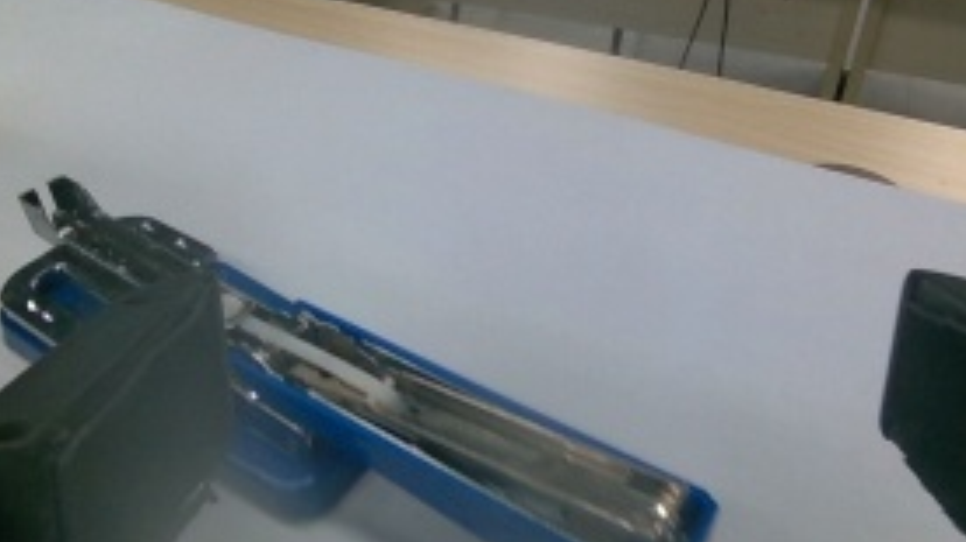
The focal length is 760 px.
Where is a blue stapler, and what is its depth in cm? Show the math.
Location: (348, 407)
Endpoints: (291, 516), (378, 341)
Apparent span = sqrt((378 - 291)^2 + (516 - 341)^2) = 195 px
Actual span ≈ 4.7 cm
Depth = focal length * actual span / apparent span = 760 * 4.7 / 195 = 18.3 cm
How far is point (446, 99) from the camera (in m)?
0.348
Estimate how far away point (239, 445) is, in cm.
18.7
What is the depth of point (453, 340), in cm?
22.8
